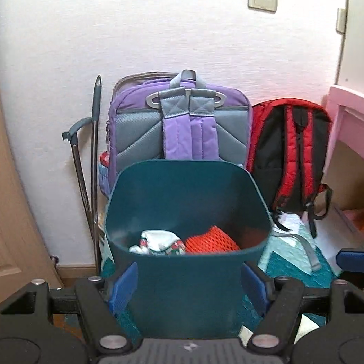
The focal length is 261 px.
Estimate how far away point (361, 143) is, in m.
0.599
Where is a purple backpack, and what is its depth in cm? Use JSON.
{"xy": [182, 128], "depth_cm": 47.6}
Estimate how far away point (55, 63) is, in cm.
53.0
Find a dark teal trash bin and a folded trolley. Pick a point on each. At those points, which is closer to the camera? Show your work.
Dark teal trash bin: at (189, 284), depth ≈ 32.5 cm
Folded trolley: at (94, 168), depth ≈ 66.8 cm
Depths: 32.5 < 66.8
Answer: dark teal trash bin
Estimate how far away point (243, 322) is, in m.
0.506
